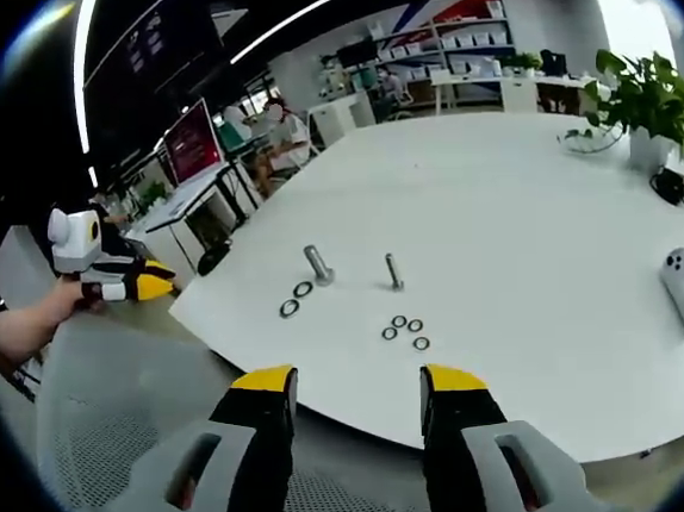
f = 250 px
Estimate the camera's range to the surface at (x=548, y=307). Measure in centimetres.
The depth is 22 centimetres.

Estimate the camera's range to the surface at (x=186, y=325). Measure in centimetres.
The depth is 47 centimetres.

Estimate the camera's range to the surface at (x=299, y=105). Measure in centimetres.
The depth is 501 centimetres.

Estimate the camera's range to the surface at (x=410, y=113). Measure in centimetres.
The depth is 417 centimetres.

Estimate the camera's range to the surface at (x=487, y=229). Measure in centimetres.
The depth is 36 centimetres.

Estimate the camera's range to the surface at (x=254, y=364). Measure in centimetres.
The depth is 33 centimetres.

